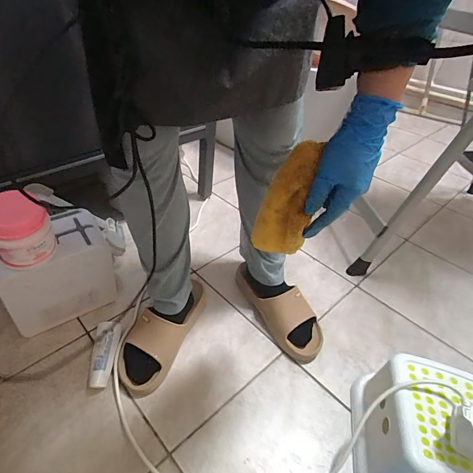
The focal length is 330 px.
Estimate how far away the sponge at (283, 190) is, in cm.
43.7
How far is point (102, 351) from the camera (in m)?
0.656
